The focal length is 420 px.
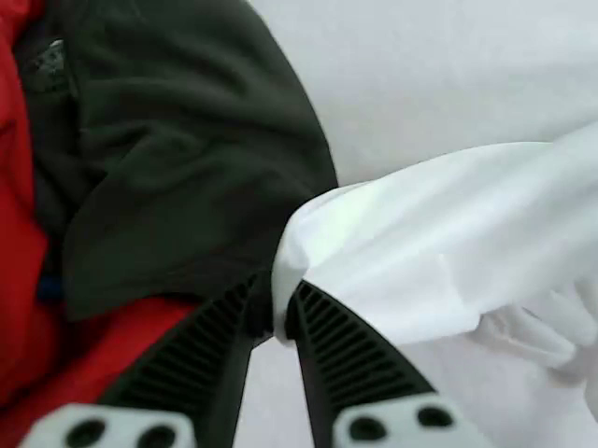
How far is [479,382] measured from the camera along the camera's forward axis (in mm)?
241

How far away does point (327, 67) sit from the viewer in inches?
8.23

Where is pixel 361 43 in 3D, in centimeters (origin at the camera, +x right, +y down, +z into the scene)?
(3.1, -8.8, 20.7)

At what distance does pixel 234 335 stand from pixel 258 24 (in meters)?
0.143

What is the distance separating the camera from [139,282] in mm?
177

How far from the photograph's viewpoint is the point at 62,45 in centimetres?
18.1

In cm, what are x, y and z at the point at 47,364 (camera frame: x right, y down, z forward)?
(-10.5, 5.9, 17.7)

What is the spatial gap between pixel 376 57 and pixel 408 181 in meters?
0.071

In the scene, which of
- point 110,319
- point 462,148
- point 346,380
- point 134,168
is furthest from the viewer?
point 462,148

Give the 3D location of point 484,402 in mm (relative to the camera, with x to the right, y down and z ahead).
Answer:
(107, 103, 243)

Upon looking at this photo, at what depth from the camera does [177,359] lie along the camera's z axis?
0.093 meters

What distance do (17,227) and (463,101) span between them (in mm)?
201

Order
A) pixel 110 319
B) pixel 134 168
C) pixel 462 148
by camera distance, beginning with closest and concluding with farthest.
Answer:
1. pixel 134 168
2. pixel 110 319
3. pixel 462 148

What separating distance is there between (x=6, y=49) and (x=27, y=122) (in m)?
0.029

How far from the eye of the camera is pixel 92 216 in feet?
0.520

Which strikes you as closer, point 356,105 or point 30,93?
point 30,93

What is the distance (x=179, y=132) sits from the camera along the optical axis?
0.169 meters

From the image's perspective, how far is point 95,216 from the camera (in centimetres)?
15.9

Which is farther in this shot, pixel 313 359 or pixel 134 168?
pixel 134 168

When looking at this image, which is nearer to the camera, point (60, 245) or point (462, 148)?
point (60, 245)

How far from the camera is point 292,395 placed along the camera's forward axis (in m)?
0.243

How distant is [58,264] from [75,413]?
12.1 cm

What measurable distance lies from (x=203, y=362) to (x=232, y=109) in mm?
116
